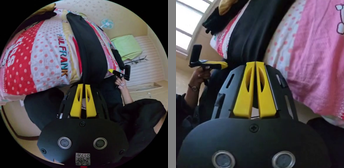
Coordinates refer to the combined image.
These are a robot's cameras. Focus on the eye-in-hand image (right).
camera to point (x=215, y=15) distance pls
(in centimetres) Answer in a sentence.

The depth is 42.0 centimetres.

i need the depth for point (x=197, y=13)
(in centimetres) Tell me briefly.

88.3 centimetres, roughly.

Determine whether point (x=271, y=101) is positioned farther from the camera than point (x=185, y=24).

no

